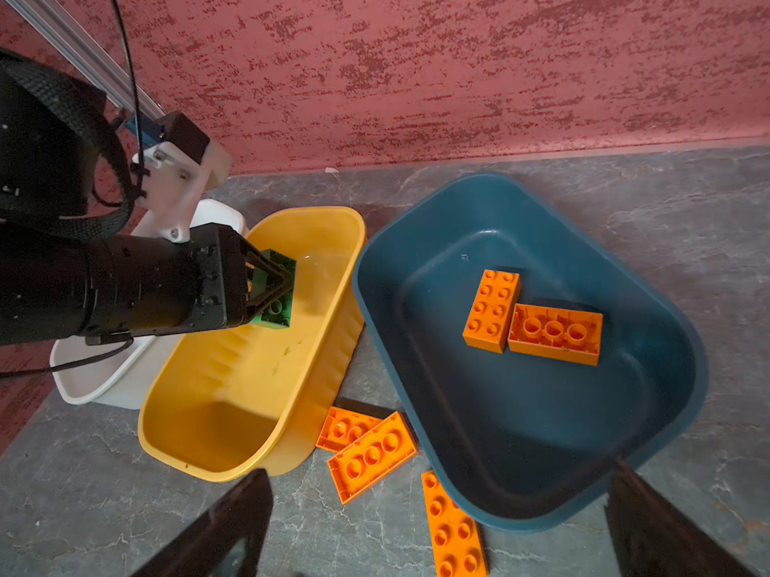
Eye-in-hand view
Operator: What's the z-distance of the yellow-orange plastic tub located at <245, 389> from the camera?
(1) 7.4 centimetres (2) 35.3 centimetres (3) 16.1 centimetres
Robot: (2)
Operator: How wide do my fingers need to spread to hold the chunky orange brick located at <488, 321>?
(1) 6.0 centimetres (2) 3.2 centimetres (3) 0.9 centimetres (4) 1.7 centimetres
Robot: (2)
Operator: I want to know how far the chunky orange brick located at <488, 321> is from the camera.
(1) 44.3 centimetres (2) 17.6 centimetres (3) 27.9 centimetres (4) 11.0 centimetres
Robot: (3)
